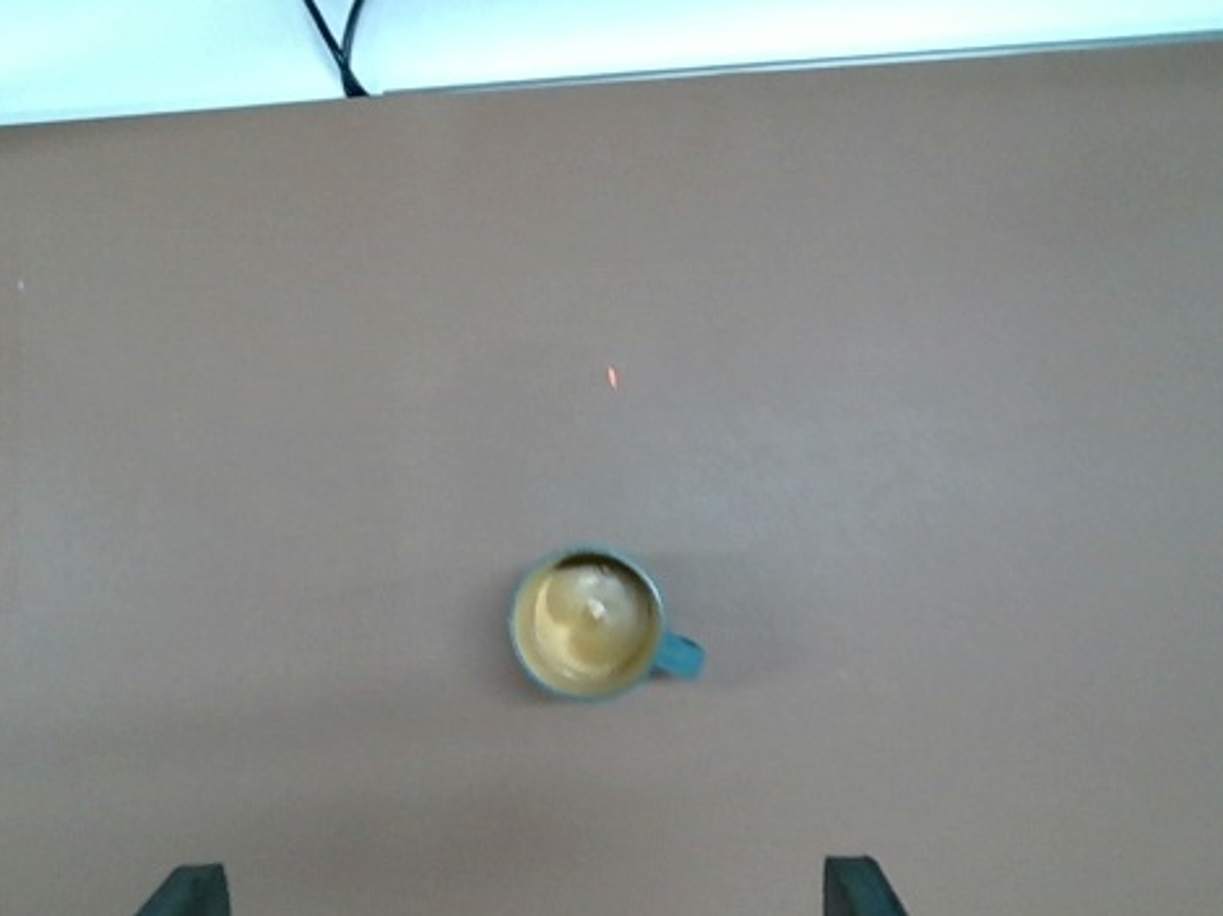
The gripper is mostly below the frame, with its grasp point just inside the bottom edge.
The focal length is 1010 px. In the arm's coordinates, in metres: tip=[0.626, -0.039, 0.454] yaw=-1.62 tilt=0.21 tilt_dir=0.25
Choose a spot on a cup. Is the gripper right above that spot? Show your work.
Cup: at (591, 636)
Where the gripper would land: (615, 672)
Offset right in the image ≈ -0.014 m
Offset up in the image ≈ 0.021 m
Image right, in the arm's axes = (cos(yaw), sin(yaw)) = (cos(-1.62), sin(-1.62)) = (-0.049, -0.999)
Image up, in the arm's axes = (-sin(yaw), cos(yaw)) = (0.999, -0.049)
Move = offset right × image right + offset up × image up = -0.014 × (-0.049, -0.999) + 0.021 × (0.999, -0.049) = (0.022, 0.013) m
Target = tip + move = (0.626, -0.039) + (0.022, 0.013) = (0.648, -0.026) m
Length of the move = √(0.022² + 0.013²) = 0.026 m
Lined up (within 0.02 m)? 0.026 ≥ 0.02, so no
